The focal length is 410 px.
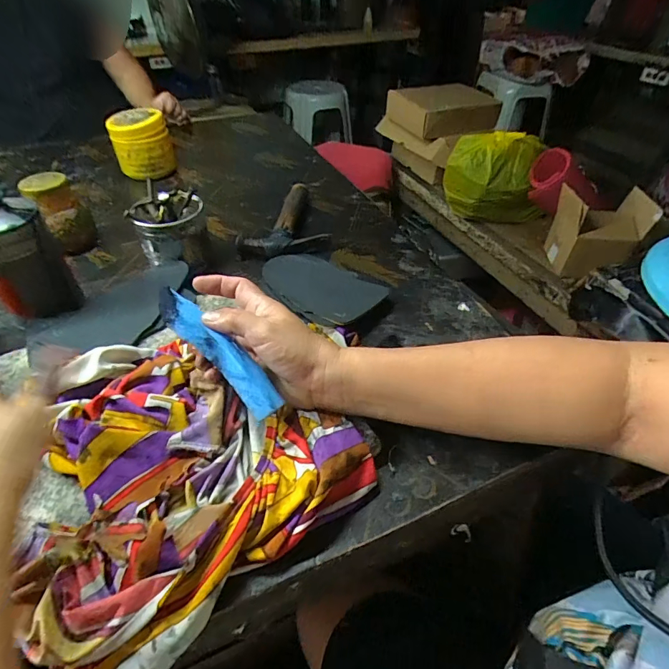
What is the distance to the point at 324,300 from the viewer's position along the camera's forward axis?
45.4cm

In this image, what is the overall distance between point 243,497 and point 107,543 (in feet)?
0.288

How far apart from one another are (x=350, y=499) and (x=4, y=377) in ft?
1.113

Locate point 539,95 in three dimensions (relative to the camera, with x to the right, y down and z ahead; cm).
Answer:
(88.4, -102.9, 176.7)

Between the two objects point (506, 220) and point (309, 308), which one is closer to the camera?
point (309, 308)

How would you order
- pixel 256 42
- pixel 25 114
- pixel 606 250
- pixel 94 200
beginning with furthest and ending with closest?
pixel 256 42 → pixel 25 114 → pixel 606 250 → pixel 94 200

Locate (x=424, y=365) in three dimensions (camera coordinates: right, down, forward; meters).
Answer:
(0.069, 0.024, 0.313)

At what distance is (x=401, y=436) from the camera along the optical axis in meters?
0.345

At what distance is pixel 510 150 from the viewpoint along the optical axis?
978 millimetres

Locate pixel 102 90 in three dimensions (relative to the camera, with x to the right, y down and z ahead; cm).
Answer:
(-60.0, -63.2, 106.3)

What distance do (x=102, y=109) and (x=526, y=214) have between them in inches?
45.61

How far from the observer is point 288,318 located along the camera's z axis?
1.061 ft

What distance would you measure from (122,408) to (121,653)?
0.502 ft

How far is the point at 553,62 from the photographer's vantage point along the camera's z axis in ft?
5.317

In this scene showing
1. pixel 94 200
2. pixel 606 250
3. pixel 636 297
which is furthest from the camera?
pixel 606 250

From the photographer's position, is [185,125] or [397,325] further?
[185,125]

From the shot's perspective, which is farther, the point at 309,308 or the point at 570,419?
the point at 309,308

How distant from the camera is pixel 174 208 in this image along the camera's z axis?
20.66 inches

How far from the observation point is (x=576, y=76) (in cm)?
167.5

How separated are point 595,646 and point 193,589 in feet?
0.934

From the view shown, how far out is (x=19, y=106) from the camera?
101.3cm

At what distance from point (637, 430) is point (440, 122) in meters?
1.090

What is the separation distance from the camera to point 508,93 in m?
1.710
